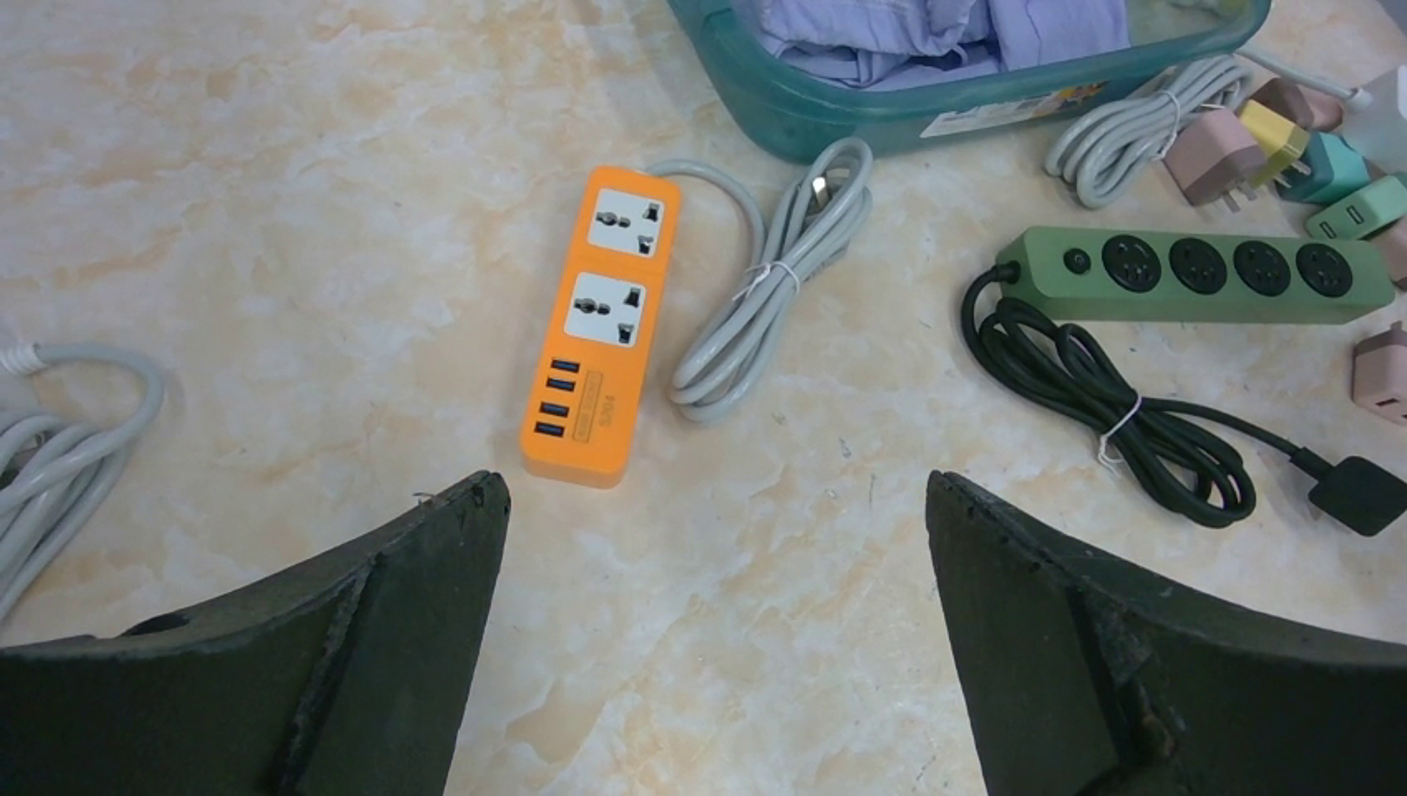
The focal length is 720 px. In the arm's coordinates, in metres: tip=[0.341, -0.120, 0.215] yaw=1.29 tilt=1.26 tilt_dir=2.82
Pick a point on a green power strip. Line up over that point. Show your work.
Green power strip: pixel (1100, 274)
Where the gripper would land: (659, 601)
Error right in the picture ≈ 0.241 m
Error up in the picture ≈ 0.178 m
Picture right, in the arm's axes = (cos(yaw), sin(yaw)) = (cos(1.29), sin(1.29)) = (0.277, 0.961)
Picture up, in the arm's axes = (-sin(yaw), cos(yaw)) = (-0.961, 0.277)
Move = error right * picture right + error up * picture up = 0.241 * (0.277, 0.961) + 0.178 * (-0.961, 0.277) = (-0.104, 0.281) m
Target = tip + move = (0.341, -0.120) + (-0.104, 0.281) = (0.237, 0.161) m
Distance to move = sqrt((-0.104)^2 + 0.281^2) = 0.300 m
Already lined up (within 0.02 m)? 0.300 >= 0.02, so no
